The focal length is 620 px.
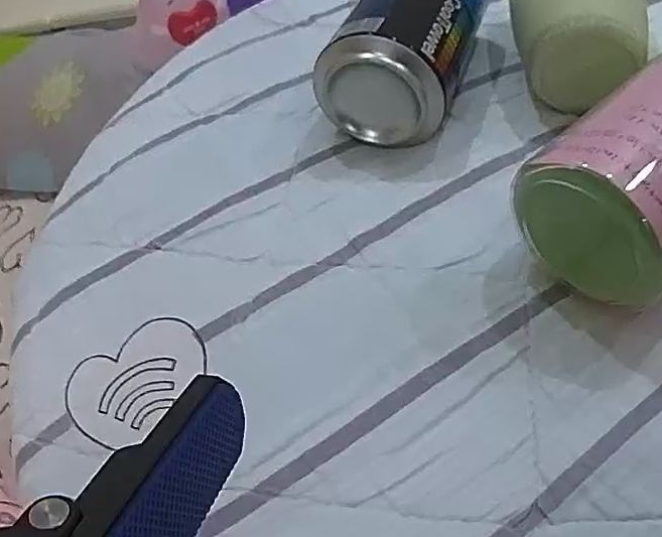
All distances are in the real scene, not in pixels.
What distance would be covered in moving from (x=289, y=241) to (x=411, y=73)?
88 mm

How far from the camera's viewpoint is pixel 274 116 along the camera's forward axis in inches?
12.68

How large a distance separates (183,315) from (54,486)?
8.8 centimetres

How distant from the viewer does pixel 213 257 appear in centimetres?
26.6

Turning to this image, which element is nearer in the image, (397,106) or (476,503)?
(476,503)

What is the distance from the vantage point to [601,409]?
18.8 cm

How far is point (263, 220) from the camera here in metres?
0.274

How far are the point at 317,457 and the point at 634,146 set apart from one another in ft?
0.477

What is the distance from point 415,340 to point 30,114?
98.9cm

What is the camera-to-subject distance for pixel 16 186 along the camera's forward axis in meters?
1.027

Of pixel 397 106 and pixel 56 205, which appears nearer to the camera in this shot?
pixel 397 106

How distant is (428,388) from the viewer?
0.208 meters

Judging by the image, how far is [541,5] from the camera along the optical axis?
10.39 inches

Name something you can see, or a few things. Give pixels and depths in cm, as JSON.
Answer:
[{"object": "dark can", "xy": [404, 58], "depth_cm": 25.1}, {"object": "pink-labelled green jar", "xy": [646, 169], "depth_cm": 17.4}, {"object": "pale green cup", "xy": [580, 23], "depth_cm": 24.7}]

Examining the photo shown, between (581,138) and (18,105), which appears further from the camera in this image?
(18,105)

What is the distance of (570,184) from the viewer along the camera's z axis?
7.33 inches

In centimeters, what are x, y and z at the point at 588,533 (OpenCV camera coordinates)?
(7.2, 8.2, 16.3)

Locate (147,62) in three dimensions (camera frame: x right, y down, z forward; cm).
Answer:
(-20.6, -21.0, 62.5)
